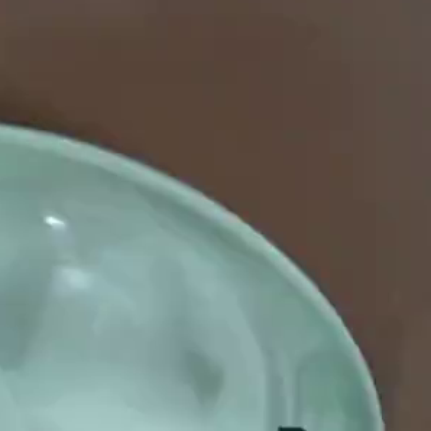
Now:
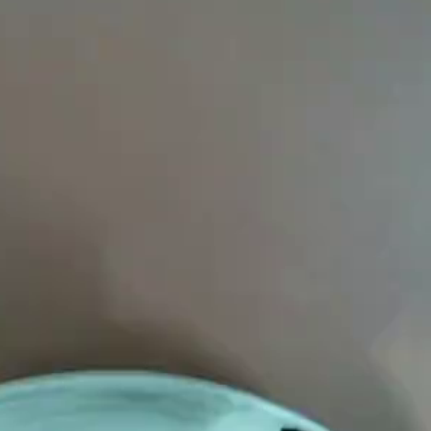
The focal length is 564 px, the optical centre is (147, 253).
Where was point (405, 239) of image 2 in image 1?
out of view
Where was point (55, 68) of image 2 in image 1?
out of view
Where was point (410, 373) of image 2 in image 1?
out of view
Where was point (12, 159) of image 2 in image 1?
out of view
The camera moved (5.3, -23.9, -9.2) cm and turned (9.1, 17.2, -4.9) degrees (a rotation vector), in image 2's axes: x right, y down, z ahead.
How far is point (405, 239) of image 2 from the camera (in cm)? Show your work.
Match in image 1: out of view, so can't triangulate
Estimated depth ≈ 14.6 cm
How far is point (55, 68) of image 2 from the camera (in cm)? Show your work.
Match in image 1: out of view, so can't triangulate
Estimated depth ≈ 12.1 cm
